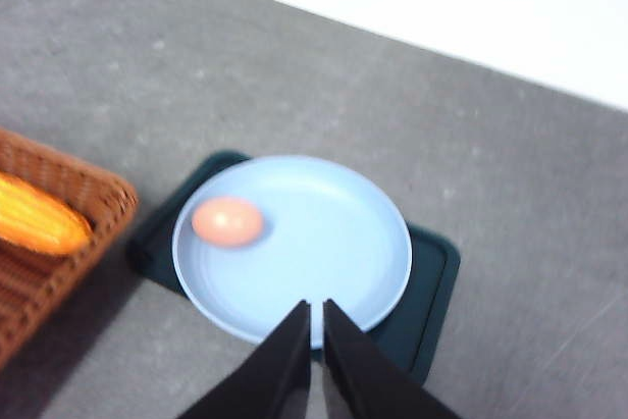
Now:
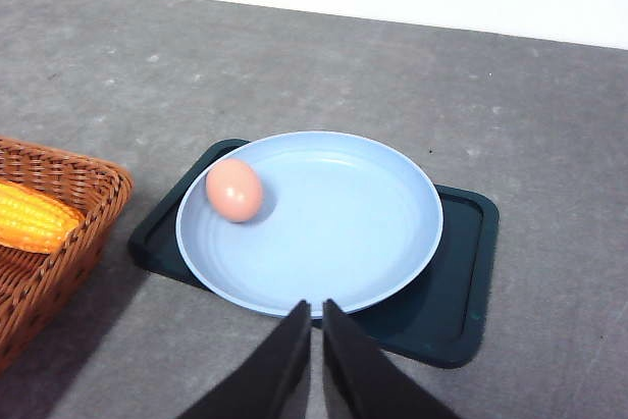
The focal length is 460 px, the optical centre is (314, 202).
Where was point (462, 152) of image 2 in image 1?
[438, 191]
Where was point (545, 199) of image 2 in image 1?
[503, 249]
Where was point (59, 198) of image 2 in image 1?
[65, 200]
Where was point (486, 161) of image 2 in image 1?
[458, 204]
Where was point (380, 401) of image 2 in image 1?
on the gripper
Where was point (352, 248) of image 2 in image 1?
[328, 278]
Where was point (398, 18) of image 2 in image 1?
[400, 36]
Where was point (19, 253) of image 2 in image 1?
[24, 250]
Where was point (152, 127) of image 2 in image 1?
[153, 125]
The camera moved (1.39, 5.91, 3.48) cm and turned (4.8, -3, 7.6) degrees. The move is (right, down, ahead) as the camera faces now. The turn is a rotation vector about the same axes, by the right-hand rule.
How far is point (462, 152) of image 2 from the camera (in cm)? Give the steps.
In image 1: (438, 191)
Lens distortion: small
Corrected for the turn = (438, 191) rotated by (-4.8, 3, -7.6) degrees = (464, 211)
Disparity in y = 211 - 152 = 59 px
Pixels from centre = 211 - 202 = 9 px
Depth = (focal length * move down - pixels from centre * move ahead) / disparity = (460 * 5.91 - 9 * 3.48) / 59 = (2718.6 - 31.32) / 59 = 2687.28 / 59 = 45.5 cm
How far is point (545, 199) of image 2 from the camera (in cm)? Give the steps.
In image 1: (503, 249)
Lens distortion: small
Corrected for the turn = (503, 249) rotated by (-4.8, 3, -7.6) degrees = (541, 262)
Disparity in y = 262 - 199 = 63 px
Pixels from centre = 262 - 202 = 60 px
Depth = (focal length * move down - pixels from centre * move ahead) / disparity = (460 * 5.91 - 60 * 3.48) / 63 = (2718.6 - 208.8) / 63 = 2509.8 / 63 = 39.8 cm
